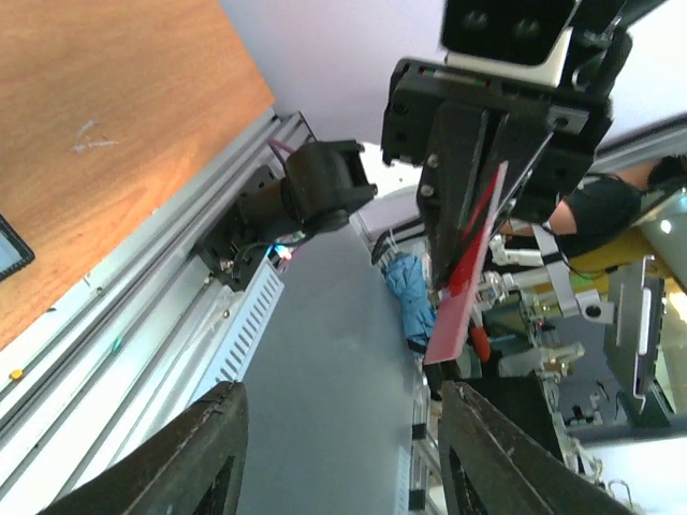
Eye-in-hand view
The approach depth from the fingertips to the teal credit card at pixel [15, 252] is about 15.5 cm.
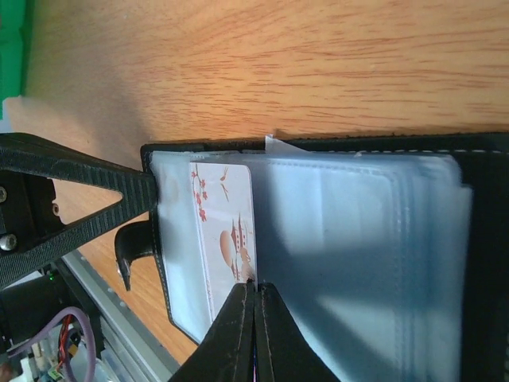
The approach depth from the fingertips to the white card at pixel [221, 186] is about 1.7 cm.
